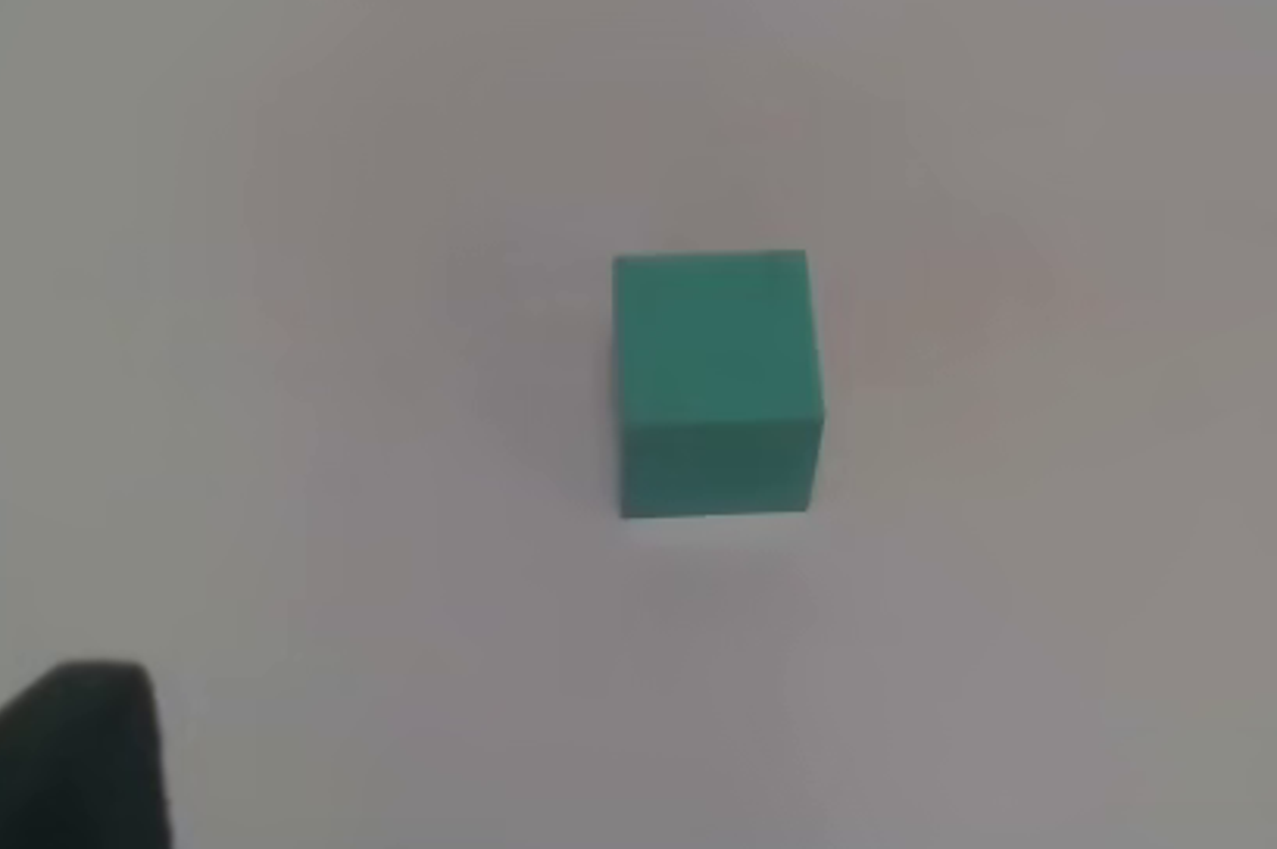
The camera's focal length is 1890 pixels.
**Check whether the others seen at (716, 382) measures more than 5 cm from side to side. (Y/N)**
N.

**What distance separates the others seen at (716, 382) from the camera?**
The depth is 0.331 m.

